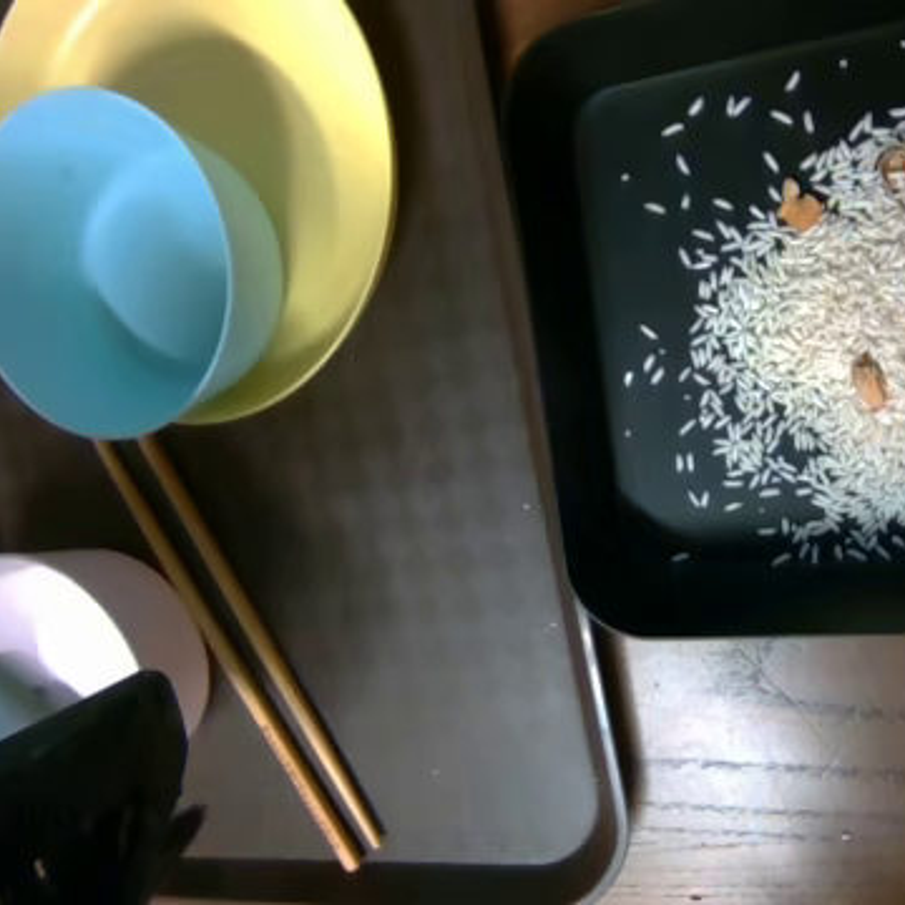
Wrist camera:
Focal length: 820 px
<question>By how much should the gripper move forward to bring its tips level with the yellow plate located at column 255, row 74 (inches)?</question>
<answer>around 10.2 inches</answer>
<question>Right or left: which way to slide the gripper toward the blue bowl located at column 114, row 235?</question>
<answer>left</answer>
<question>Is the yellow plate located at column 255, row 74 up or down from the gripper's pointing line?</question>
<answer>up</answer>
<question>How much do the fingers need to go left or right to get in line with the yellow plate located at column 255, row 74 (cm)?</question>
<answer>12.0 centimeters to the left</answer>
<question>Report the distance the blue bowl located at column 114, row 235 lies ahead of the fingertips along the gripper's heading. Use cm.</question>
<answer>around 26.2 centimeters</answer>
